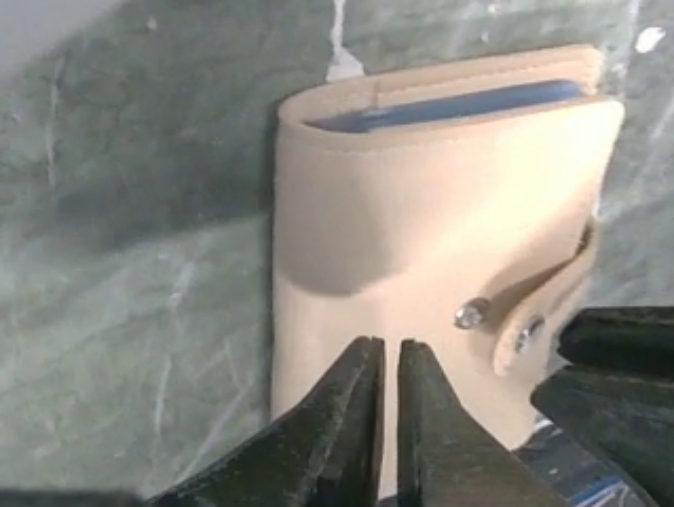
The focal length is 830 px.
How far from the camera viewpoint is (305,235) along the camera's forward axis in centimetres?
15.7

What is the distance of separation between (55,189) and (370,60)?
0.199 feet

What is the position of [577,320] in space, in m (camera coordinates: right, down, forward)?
(0.054, 0.015, 0.180)

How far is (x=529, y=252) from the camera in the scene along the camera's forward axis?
6.72 inches

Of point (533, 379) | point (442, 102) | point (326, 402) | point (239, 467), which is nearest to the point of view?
point (239, 467)

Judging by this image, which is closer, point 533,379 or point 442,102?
point 442,102

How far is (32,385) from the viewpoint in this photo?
165 millimetres

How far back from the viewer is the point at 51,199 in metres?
0.14

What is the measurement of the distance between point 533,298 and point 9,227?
0.330 ft

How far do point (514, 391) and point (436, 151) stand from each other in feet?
0.24

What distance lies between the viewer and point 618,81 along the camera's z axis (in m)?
0.19

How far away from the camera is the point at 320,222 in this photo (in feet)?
0.50

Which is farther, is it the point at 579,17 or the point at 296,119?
the point at 579,17

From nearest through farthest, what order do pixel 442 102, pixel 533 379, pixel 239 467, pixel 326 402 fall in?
pixel 239 467 → pixel 326 402 → pixel 442 102 → pixel 533 379

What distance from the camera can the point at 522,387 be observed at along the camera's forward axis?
0.632 ft

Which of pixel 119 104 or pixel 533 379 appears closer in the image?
pixel 119 104

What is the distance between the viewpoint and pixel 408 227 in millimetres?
153

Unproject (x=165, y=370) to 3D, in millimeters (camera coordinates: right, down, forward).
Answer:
(-36, 25, 179)

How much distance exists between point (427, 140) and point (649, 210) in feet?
0.38

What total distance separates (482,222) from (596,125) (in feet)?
0.10

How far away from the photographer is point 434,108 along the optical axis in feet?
0.52

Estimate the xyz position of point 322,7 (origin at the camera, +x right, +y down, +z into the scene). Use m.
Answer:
(-0.002, -0.043, 0.146)

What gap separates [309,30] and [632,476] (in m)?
0.11
